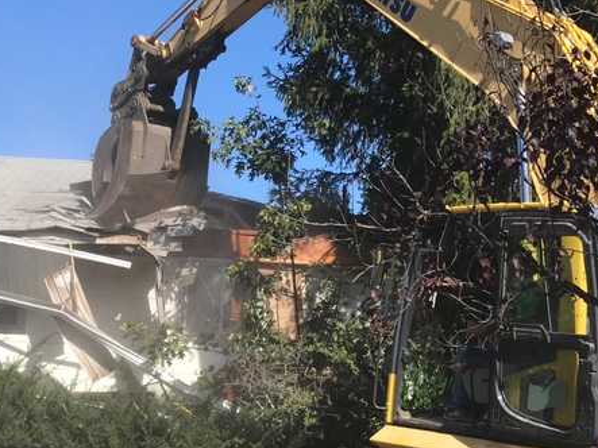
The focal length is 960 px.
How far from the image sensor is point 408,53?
11672 millimetres

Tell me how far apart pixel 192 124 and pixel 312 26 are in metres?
1.92

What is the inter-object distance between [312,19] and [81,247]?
4.14m

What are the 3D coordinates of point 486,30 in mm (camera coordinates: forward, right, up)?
(5287, 1025, 1057)

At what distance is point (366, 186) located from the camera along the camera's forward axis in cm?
1107

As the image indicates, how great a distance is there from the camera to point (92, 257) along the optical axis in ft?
39.7

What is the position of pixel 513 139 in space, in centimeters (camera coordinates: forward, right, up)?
(382, 85, 33)

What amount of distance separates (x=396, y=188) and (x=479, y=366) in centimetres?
123

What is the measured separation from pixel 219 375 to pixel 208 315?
106 inches

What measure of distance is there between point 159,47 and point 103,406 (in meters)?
4.54

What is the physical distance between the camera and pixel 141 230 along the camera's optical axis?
12440 mm

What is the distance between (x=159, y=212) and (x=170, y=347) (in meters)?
2.30

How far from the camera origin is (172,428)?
30.4 ft

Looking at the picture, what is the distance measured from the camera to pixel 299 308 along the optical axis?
36.3 feet

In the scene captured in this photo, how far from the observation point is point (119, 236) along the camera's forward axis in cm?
1245

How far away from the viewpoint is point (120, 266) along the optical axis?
1260 centimetres

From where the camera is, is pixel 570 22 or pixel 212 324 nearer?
pixel 570 22

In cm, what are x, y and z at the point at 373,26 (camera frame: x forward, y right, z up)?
(1192, 91, 243)

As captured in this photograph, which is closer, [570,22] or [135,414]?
[570,22]

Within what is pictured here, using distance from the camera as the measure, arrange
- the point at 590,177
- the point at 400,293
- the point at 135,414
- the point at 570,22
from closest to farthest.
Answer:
the point at 590,177, the point at 570,22, the point at 400,293, the point at 135,414

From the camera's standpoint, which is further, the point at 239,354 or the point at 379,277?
the point at 239,354

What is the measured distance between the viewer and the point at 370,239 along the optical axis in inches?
412

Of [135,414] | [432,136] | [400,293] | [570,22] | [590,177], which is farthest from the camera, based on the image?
[432,136]
